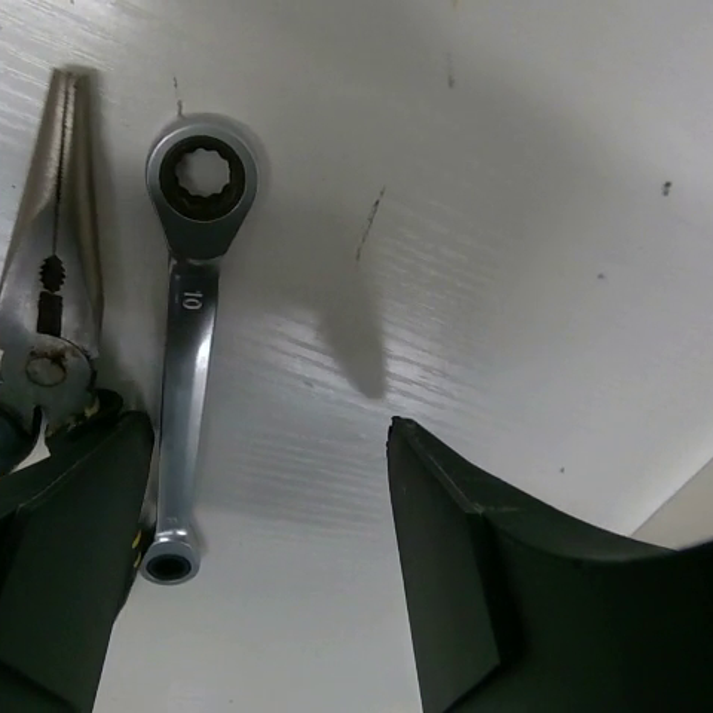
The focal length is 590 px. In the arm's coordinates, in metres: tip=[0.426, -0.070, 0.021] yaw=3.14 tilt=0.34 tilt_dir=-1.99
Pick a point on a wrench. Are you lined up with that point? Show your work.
Wrench: at (183, 357)
Going straight down, the gripper lands at: (260, 412)
Offset right in the image: about -0.018 m
Offset up in the image: about 0.022 m
Image right, in the arm's axes = (cos(yaw), sin(yaw)) = (cos(3.14), sin(3.14)) = (-1.000, 0.002)
Image up, in the arm's axes = (-sin(yaw), cos(yaw)) = (-0.002, -1.000)
Move = offset right * image right + offset up * image up = -0.018 * (-1.000, 0.002) + 0.022 * (-0.002, -1.000) = (0.018, -0.022) m
Target = tip + move = (0.426, -0.070) + (0.018, -0.022) = (0.444, -0.092) m
Distance to move = sqrt(0.018^2 + (-0.022)^2) = 0.028 m
Lined up (within 0.02 m)? 0.028 >= 0.02, so no
